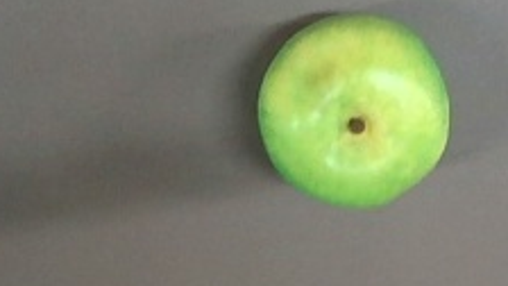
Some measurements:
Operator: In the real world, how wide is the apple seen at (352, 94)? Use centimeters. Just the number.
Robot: 7.7
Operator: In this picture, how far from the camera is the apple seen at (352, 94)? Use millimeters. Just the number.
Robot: 353
